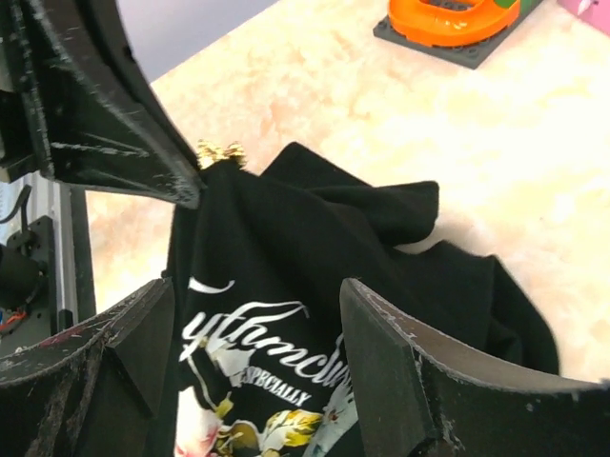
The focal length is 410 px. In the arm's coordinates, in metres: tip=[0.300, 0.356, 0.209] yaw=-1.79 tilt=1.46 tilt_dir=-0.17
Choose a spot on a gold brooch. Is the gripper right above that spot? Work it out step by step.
Gold brooch: at (213, 152)
Spot straight below the gripper: (354, 393)
Gap right in the picture ≈ -0.033 m
Gap up in the picture ≈ 0.091 m
Picture right, in the arm's axes = (cos(yaw), sin(yaw)) = (cos(-1.79), sin(-1.79)) = (-0.217, -0.976)
Picture up, in the arm's axes = (-sin(yaw), cos(yaw)) = (0.976, -0.217)
Move = gap right · picture right + gap up · picture up = -0.033 · (-0.217, -0.976) + 0.091 · (0.976, -0.217) = (0.096, 0.012) m
New position = tip + move = (0.300, 0.356) + (0.096, 0.012) = (0.396, 0.368) m
Distance to move = √(0.096² + 0.012²) = 0.097 m
Lined up (within 0.02 m)? 0.097 ≥ 0.02, so no
